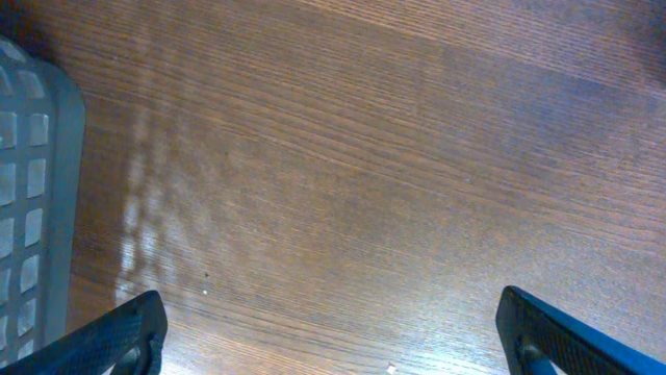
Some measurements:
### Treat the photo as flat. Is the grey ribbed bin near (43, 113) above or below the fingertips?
The grey ribbed bin near (43, 113) appears above the fingertips in the photo.

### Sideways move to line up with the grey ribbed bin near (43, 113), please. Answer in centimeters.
19.6 cm left, approximately.

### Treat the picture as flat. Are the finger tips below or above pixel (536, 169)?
In the picture, the finger tips are below pixel (536, 169).

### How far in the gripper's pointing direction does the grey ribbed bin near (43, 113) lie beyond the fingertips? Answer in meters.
About 0.154 m, forward only.

